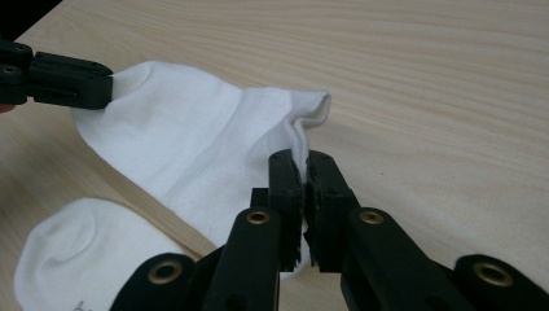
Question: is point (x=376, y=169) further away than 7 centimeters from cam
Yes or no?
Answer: Yes

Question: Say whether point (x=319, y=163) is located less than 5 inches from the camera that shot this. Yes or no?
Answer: Yes

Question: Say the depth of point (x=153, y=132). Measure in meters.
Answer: Approximately 0.184 meters.

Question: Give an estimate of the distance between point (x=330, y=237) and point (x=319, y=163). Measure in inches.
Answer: The distance is about 1.0 inches.

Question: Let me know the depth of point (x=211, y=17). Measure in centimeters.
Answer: Roughly 27.5 centimeters.

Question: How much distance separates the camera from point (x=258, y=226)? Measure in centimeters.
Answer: Somewhere near 6.7 centimeters.

